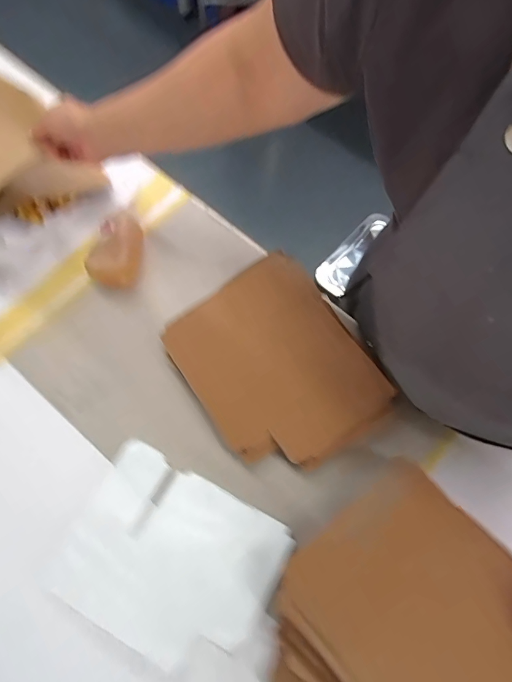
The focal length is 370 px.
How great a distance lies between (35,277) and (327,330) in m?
0.465

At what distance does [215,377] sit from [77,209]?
365 millimetres

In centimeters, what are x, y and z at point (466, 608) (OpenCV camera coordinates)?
(23.1, 29.4, 36.9)

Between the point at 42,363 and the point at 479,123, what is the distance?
53.3 cm

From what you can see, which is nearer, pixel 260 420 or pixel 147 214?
pixel 260 420

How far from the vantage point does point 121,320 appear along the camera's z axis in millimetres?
547

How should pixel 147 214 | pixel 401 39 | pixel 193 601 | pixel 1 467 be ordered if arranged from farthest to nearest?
pixel 147 214 > pixel 1 467 > pixel 193 601 > pixel 401 39

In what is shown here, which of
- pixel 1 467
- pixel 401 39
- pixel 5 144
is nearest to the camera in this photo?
pixel 401 39

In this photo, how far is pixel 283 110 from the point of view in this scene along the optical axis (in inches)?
14.27

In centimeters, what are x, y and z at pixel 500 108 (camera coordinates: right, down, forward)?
(10.3, -9.7, 15.7)

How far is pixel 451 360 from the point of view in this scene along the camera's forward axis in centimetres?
31.5

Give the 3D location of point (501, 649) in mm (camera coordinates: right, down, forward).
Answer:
(248, 312, 334)

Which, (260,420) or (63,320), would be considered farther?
(63,320)

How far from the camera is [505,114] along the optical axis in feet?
0.516

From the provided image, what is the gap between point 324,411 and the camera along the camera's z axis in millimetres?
472

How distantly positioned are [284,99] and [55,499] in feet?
1.723

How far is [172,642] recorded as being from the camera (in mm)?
388

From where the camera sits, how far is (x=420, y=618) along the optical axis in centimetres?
38.1

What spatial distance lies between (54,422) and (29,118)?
20.99 inches

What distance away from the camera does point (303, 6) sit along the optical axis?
9.34 inches

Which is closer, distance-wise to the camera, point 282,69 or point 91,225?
point 282,69

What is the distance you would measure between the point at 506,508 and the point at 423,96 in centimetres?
49.2

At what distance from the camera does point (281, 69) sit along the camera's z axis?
337 mm
